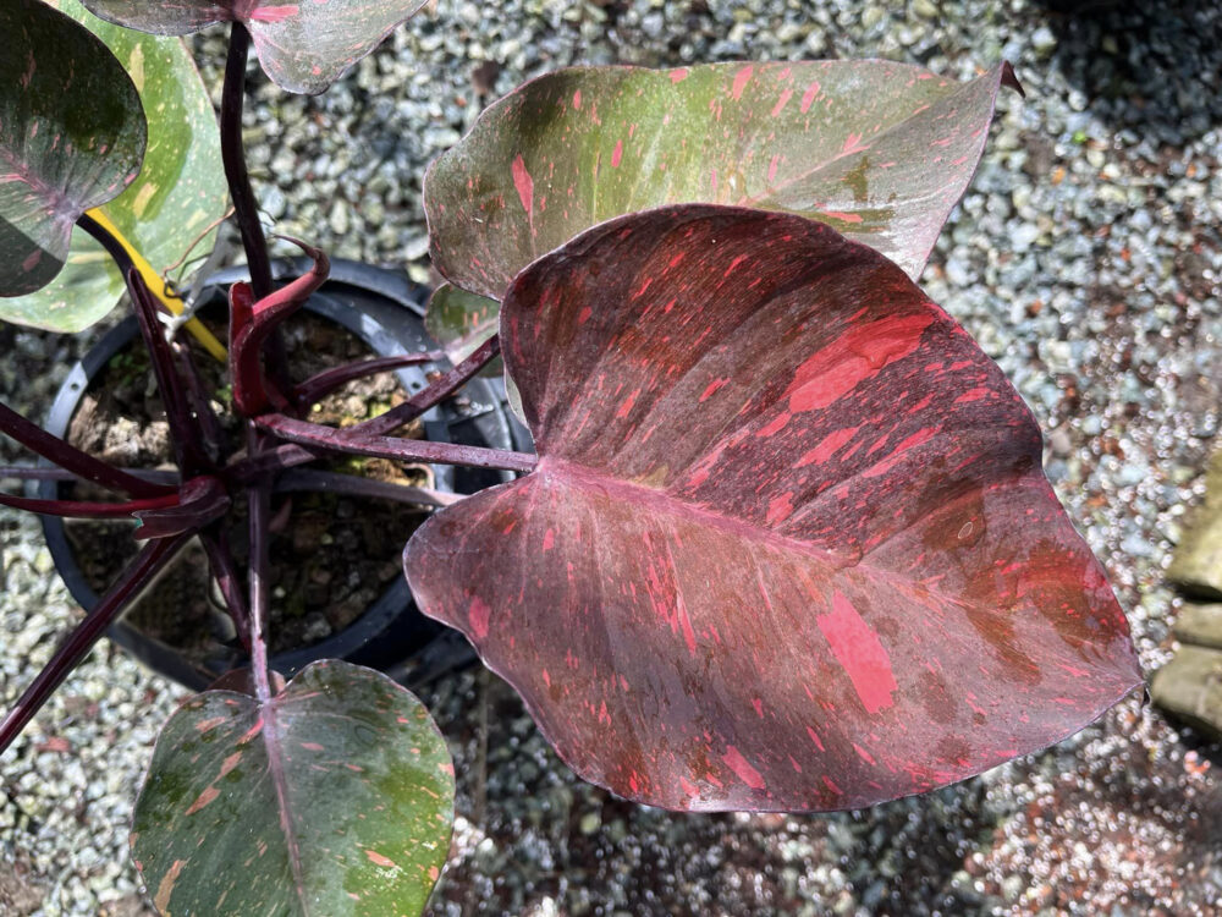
Estimate the distance from the camera to the plant stem at [384, 446]. Answer in a sentence.
Answer:
The camera is 50.5 cm from the plant stem at [384, 446].
Tell me if the mottled green leaf at [708, 153] is beyond 30 cm from the camera. True or false?
Answer:
true
Which object, the heart-shaped leaf at [766, 530] or the dark red petiole at [260, 330], has more distance to the camera? Answer in a sentence.
Answer:
The farther one is the dark red petiole.
Between the heart-shaped leaf at [766, 530] and the dark red petiole at [260, 330], how far is it? Tell me briefly.
Answer:
Approximately 21.3 cm.
What's the as-the-crow-flies distance from point [654, 544] to the mottled green leaf at [708, 153]? Tell me briefly.
Answer:
About 15.4 cm, straight-line.
Point [654, 544] — depth? Tell me briefly.
Answer:
Around 44.4 cm.
